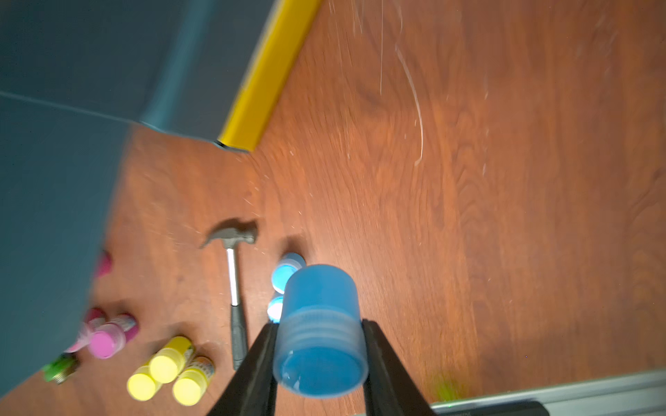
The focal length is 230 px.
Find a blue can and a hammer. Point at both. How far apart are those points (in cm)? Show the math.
Blue can: pixel (338, 356), depth ≈ 7.3 cm
Hammer: pixel (232, 236), depth ≈ 25.7 cm
Offset across the image ≈ 10.4 cm
Depth offset = 25.7 - 7.3 = 18.4 cm
Distance = √(offset across the image² + depth offset²) = √(10.4² + 18.4²) = 21.1 cm
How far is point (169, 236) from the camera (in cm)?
27.7
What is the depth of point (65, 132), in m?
0.078
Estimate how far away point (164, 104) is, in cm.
11.1
